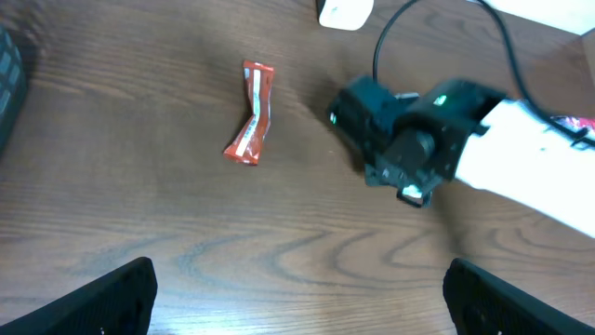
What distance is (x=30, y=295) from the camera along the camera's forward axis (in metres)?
0.332

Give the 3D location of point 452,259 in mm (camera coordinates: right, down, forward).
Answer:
(266, 160, 525)

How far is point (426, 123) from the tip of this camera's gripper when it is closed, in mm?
207

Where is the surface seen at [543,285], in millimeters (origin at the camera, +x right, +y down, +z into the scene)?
(473, 229, 582)

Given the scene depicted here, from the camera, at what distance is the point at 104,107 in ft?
1.314

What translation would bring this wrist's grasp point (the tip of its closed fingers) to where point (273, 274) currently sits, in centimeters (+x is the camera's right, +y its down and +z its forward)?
(-3.6, 11.5, 32.8)

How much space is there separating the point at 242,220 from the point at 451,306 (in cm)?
35.9

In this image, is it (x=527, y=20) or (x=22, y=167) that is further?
(x=527, y=20)

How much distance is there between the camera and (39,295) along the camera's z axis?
1.100 ft

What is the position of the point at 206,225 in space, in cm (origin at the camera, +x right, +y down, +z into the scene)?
(-12.7, 7.8, 40.9)

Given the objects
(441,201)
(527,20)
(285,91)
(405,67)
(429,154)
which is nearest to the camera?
(429,154)

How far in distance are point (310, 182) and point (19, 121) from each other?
38.5 cm

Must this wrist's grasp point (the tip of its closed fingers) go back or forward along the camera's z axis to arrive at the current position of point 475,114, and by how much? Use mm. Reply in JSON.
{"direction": "forward", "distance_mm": 157}

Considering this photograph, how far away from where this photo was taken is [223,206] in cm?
42.1

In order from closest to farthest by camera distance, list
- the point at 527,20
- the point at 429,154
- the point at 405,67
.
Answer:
the point at 429,154 → the point at 405,67 → the point at 527,20

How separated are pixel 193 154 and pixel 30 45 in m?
0.249

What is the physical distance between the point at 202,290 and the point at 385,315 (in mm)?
277

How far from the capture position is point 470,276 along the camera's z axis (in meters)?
0.081

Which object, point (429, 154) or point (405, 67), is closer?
point (429, 154)

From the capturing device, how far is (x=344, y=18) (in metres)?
0.534

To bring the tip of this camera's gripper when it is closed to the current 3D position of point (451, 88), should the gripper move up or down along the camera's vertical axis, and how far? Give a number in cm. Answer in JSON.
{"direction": "up", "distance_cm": 10.3}

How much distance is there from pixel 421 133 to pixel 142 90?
0.372 m

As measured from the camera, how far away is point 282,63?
0.504 m

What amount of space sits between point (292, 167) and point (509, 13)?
2.356 feet

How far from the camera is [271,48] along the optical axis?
50.4 centimetres

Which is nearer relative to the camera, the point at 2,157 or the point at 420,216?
the point at 2,157

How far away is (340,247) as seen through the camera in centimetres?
46.4
